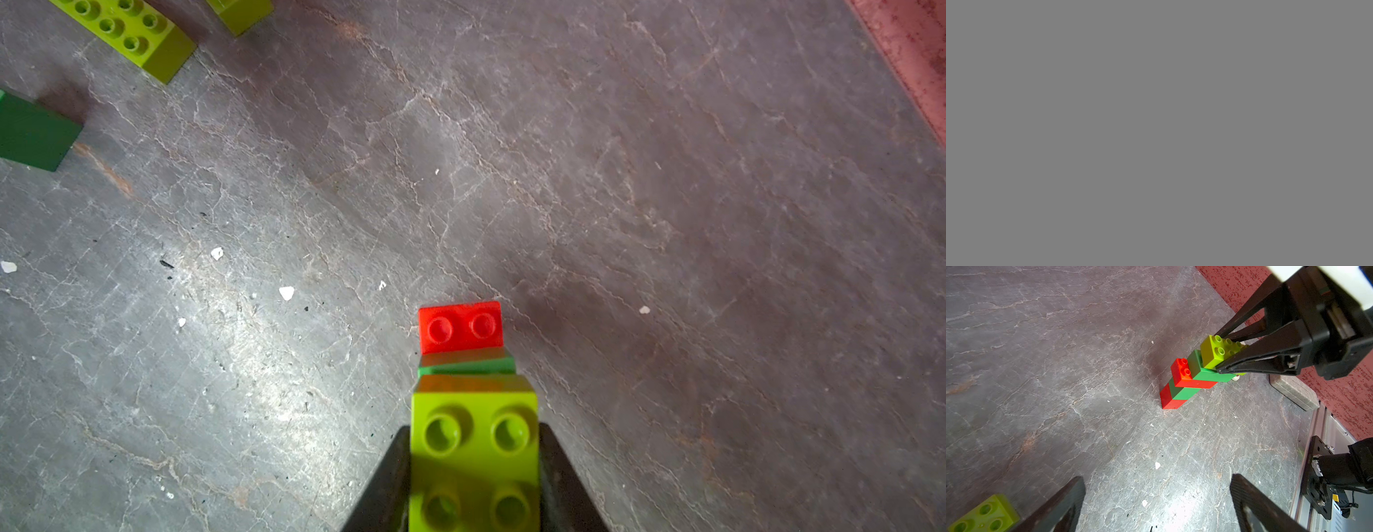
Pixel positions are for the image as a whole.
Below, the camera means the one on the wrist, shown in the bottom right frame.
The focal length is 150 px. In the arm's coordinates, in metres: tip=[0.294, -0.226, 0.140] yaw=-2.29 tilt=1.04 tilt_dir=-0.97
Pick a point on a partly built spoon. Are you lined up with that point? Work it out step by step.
Partly built spoon: pixel (1191, 378)
Going straight down, the gripper lands at: (1121, 486)
Gap right in the picture ≈ 0.060 m
Gap up in the picture ≈ 0.115 m
Picture right, in the arm's axes = (cos(yaw), sin(yaw)) = (cos(-2.29), sin(-2.29)) = (-0.659, -0.752)
Picture up, in the arm's axes = (-sin(yaw), cos(yaw)) = (0.752, -0.659)
Move = gap right * picture right + gap up * picture up = 0.060 * (-0.659, -0.752) + 0.115 * (0.752, -0.659) = (0.047, -0.121) m
New position = tip + move = (0.294, -0.226) + (0.047, -0.121) = (0.341, -0.347) m
Length of the move = sqrt(0.047^2 + (-0.121)^2) = 0.130 m
Lined up (within 0.02 m)? 0.130 >= 0.02, so no
